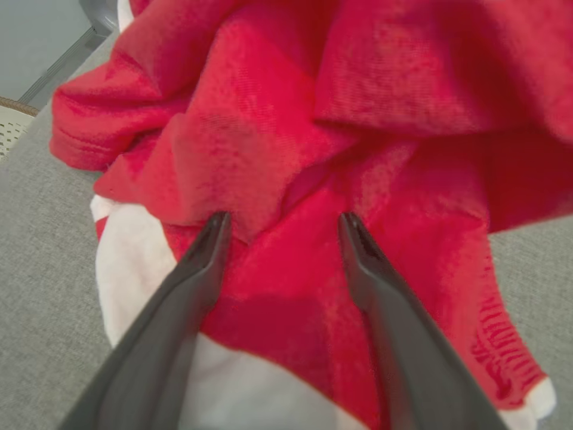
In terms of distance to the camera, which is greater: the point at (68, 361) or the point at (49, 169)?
That's the point at (49, 169).
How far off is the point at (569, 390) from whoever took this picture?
Depth: 12.3 cm.
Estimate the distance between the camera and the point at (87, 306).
Estimated at 12.2 cm.
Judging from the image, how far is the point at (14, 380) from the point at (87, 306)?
Somewhere around 4.2 cm.
